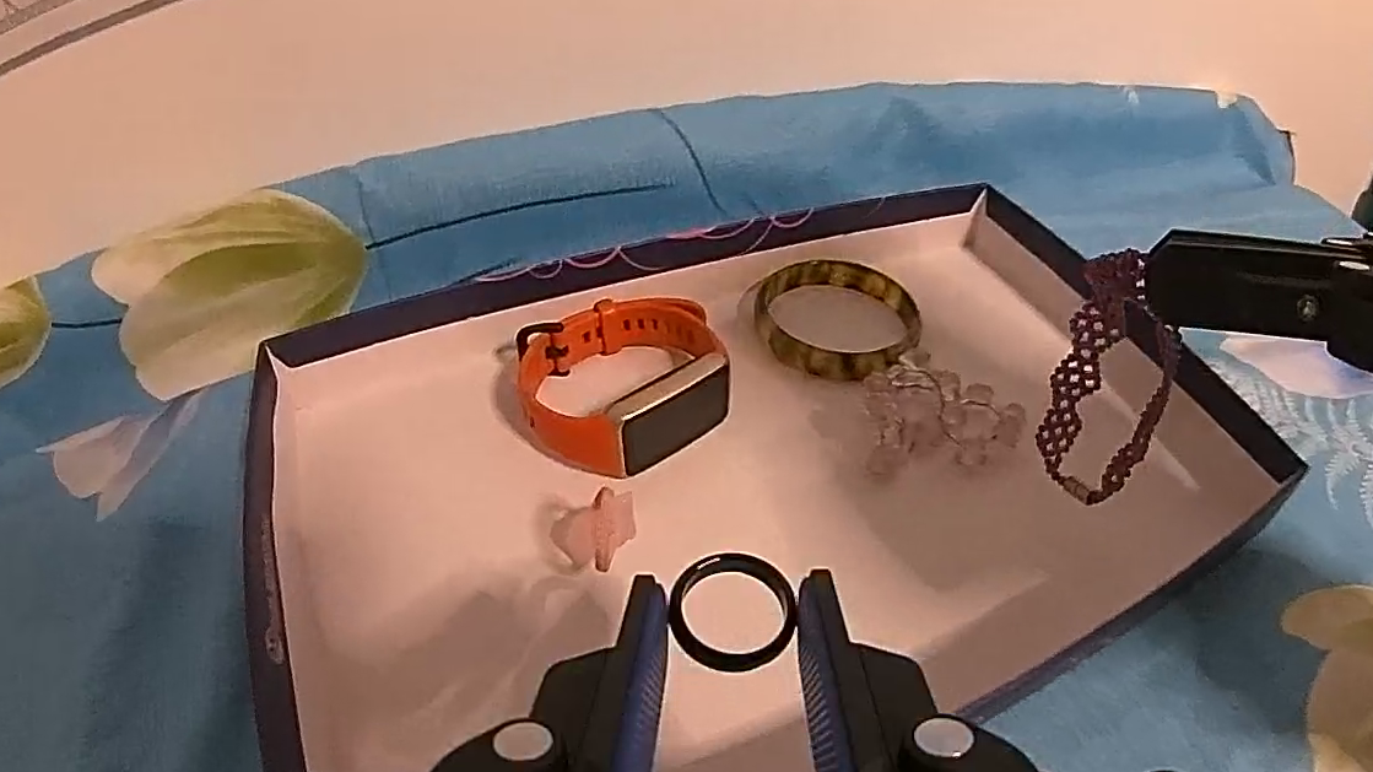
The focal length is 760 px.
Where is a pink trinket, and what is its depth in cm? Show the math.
Position in the image: (593, 529)
Edge pixels: (569, 562), (621, 491)
Size in pixels = sqrt((621 - 569)^2 + (562 - 491)^2) = 88 px
Physical size ≈ 2.4 cm
Distance from the camera = focal length * physical size / size in pixels = 760 * 2.4 / 88 = 20.7 cm
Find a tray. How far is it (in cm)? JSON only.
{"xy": [280, 597], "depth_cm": 16.3}
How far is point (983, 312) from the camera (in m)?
0.291
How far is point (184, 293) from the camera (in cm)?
25.3
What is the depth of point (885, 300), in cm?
28.9
